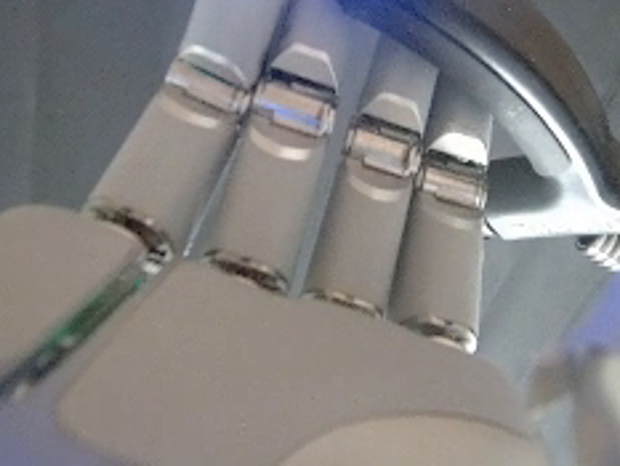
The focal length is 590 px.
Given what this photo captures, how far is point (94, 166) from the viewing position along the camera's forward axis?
55.7 centimetres

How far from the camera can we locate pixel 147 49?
49.7cm

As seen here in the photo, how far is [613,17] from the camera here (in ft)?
1.472

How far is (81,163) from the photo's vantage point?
0.556 metres

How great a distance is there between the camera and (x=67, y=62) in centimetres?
51.0
